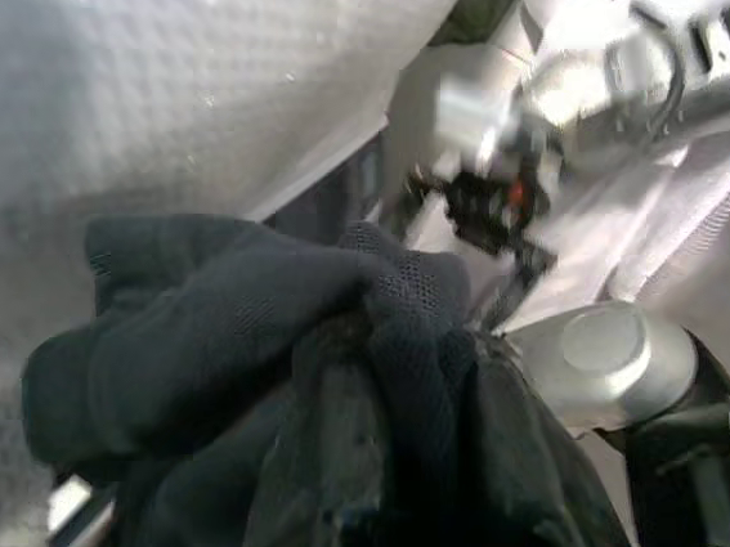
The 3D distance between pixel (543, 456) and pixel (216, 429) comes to seven centimetres.
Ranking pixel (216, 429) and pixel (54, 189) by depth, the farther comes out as pixel (54, 189).
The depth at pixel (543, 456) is six centimetres.
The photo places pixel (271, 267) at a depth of nine centimetres.
